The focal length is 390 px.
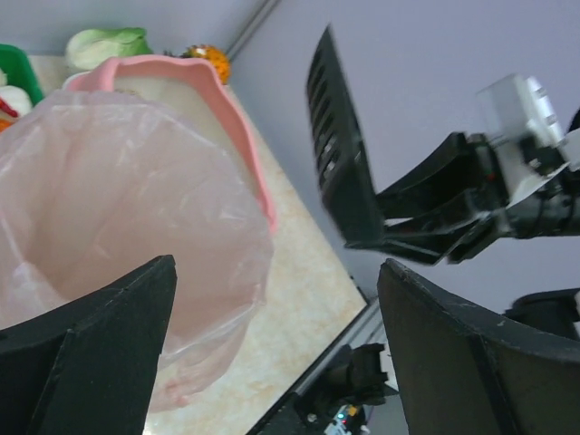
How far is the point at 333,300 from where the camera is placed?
846mm

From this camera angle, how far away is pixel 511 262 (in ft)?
2.571

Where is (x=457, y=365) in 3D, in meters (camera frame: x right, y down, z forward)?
(0.036, 0.032, 0.086)

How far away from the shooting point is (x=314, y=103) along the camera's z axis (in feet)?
0.696

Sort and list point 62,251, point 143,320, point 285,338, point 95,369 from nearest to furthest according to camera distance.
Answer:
point 95,369 → point 143,320 → point 62,251 → point 285,338

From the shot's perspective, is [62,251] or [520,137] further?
[62,251]

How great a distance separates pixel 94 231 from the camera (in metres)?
0.391

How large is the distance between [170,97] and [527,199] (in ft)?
2.131

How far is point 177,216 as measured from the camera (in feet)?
1.276

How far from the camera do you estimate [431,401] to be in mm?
99

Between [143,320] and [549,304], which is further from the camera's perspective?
[549,304]

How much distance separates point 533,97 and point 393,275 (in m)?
0.160

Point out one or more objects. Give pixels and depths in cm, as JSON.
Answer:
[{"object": "bin", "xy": [109, 199], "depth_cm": 37.9}]

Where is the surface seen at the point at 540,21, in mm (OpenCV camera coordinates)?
(413, -324, 658)

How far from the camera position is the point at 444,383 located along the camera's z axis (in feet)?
0.302

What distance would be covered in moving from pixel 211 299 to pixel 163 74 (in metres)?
0.491

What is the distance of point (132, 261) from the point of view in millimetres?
406

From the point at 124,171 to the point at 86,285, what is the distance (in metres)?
0.145
